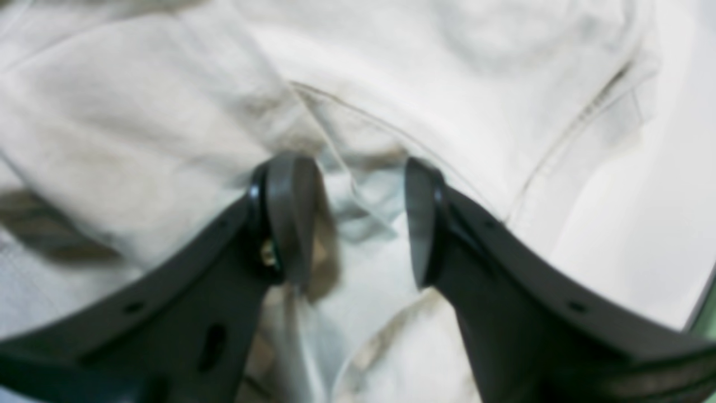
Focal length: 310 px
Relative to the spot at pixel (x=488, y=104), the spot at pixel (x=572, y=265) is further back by 0.023 metres.
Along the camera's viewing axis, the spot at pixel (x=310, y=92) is 0.102 metres out.
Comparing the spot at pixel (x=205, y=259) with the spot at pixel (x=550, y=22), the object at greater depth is the spot at pixel (x=550, y=22).
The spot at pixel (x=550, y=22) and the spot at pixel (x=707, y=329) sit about 0.189 metres from each other.
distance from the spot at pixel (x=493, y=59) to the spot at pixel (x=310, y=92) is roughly 0.071 metres
